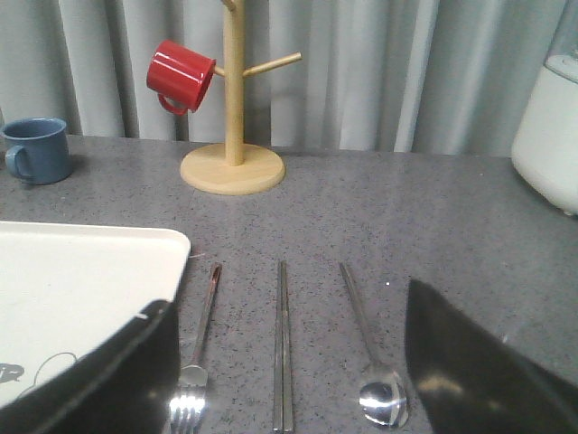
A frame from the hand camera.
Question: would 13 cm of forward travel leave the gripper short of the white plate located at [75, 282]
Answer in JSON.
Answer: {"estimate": true}

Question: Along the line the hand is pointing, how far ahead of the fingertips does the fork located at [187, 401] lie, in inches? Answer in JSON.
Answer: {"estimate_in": 6.1}

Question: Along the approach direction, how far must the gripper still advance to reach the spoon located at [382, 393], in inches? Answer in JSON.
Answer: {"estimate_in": 6.7}

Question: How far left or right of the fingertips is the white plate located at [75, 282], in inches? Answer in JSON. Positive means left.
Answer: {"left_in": 8.0}

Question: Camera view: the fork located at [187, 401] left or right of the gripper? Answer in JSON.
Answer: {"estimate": "left"}

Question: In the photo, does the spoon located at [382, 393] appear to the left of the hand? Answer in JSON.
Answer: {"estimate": false}

